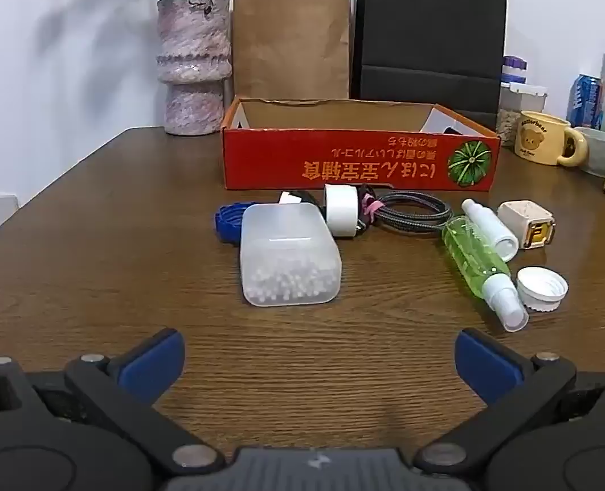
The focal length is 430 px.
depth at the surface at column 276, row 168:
46.8cm
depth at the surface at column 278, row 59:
69.6cm
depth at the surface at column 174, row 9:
59.4cm
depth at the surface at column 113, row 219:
40.5cm
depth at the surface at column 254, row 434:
19.4cm
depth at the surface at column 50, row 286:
29.5cm
